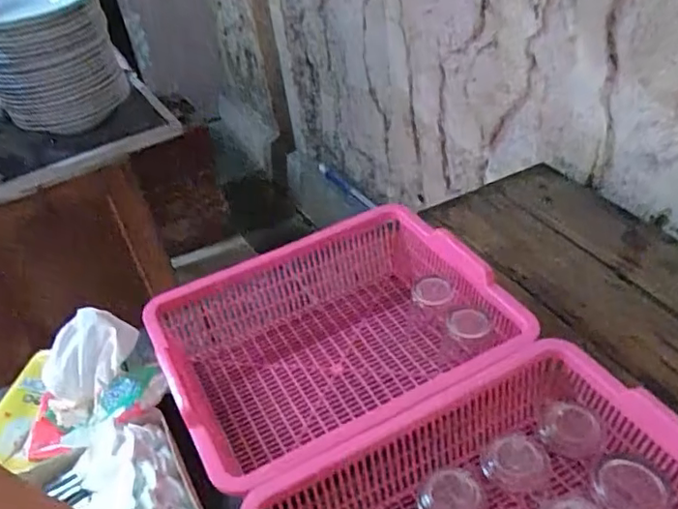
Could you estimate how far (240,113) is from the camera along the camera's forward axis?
2.343m

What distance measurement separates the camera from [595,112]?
1.037m

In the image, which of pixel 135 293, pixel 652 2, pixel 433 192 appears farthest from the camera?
pixel 433 192

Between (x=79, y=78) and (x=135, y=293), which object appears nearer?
(x=79, y=78)

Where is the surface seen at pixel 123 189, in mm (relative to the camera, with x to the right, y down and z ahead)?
(-403, -120, 1105)

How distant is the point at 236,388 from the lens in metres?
0.746

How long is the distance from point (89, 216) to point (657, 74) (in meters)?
0.951

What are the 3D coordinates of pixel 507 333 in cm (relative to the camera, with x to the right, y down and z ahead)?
(20.0, 9.5, 69.3)

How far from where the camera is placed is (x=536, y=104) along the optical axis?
1.135 metres

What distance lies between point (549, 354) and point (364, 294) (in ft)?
1.017

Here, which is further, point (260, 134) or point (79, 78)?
point (260, 134)

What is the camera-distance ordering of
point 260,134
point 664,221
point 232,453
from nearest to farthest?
point 232,453 < point 664,221 < point 260,134

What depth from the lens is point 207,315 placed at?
798 mm

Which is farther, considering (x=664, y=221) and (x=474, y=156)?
(x=474, y=156)

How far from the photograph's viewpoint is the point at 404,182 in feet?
5.558

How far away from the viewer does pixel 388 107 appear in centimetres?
152.7

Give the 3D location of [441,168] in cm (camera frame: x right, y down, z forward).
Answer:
(26.6, -21.8, 154.7)

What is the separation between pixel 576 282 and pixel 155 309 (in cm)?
59.5

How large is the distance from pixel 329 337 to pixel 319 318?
1.64 inches

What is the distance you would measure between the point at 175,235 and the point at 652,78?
136.1cm

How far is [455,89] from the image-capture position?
133.5 centimetres

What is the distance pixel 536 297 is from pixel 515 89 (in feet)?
1.606

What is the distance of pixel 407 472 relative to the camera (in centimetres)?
61.0
